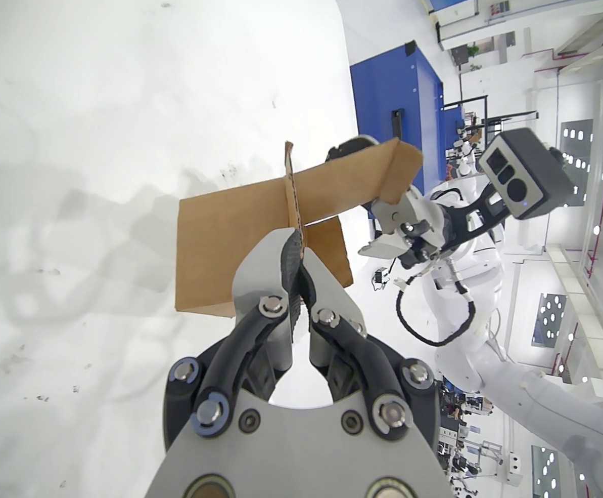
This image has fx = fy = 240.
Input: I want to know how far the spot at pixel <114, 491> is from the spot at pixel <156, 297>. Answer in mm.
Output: 180 mm.
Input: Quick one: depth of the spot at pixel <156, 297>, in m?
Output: 0.221 m.
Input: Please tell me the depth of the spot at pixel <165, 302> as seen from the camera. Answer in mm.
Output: 228 mm.
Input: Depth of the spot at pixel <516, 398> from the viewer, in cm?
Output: 36.4 cm.
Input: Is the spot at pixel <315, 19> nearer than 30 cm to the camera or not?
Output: No.
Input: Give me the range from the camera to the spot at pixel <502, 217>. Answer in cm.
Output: 21.7 cm.
